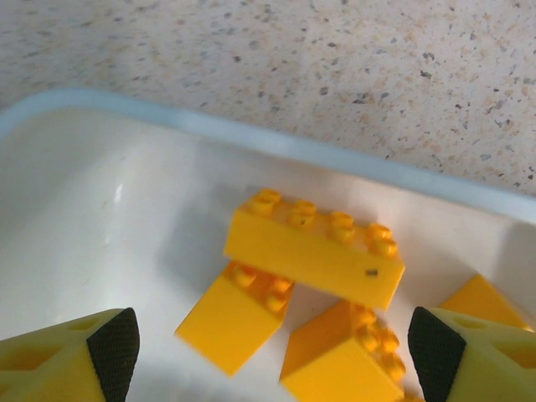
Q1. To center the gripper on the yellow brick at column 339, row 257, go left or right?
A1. right

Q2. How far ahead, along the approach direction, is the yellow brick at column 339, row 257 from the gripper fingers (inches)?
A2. 1.1

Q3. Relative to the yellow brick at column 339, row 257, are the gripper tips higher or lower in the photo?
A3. lower

